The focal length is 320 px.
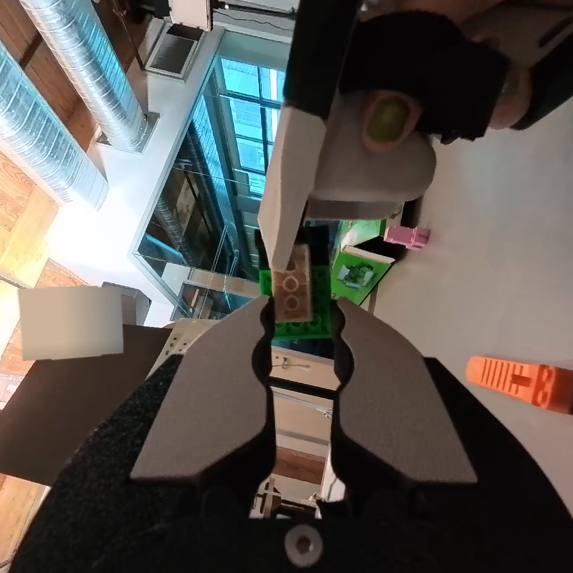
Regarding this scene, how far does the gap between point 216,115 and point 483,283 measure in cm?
566.3

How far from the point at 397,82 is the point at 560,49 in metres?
0.069

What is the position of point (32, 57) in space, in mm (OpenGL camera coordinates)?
(-2090, 1849, -3016)

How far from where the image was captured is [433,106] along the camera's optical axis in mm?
113

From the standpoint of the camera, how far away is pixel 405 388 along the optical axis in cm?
8.0

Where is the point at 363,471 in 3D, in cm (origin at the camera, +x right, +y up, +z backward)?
(1.7, -4.0, -6.4)

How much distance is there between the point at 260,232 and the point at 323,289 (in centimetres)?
3.7

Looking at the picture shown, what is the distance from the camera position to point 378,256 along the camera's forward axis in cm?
40.5

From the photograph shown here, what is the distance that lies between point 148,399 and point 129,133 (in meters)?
3.705

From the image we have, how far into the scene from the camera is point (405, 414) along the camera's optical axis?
0.072 meters

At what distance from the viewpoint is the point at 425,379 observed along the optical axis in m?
0.082

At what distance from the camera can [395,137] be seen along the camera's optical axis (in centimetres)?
11.5

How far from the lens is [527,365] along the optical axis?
12.7 centimetres

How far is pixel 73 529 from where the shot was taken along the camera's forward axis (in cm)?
5.2

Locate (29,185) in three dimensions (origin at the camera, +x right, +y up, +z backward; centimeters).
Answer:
(-230.5, 86.8, -313.4)

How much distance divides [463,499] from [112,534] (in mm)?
62

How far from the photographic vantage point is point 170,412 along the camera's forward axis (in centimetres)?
7.4
